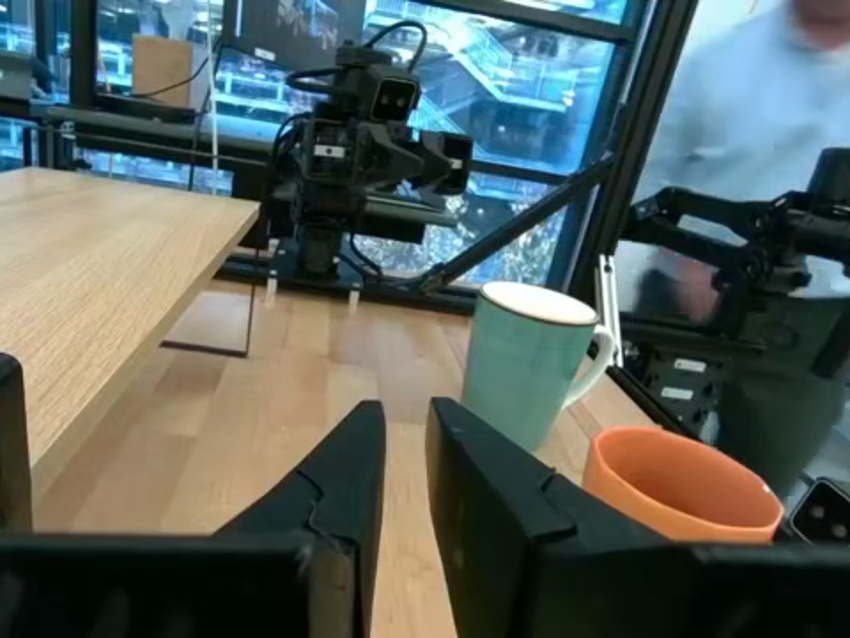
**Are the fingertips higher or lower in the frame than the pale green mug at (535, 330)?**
lower

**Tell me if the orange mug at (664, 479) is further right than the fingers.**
yes

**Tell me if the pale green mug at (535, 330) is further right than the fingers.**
yes

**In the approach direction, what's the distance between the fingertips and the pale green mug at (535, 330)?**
roughly 28.4 cm

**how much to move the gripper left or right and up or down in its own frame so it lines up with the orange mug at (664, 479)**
15.9 cm to the right / 13.0 cm down

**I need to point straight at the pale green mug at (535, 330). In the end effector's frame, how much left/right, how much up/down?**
11.7 cm to the right / 8.6 cm down

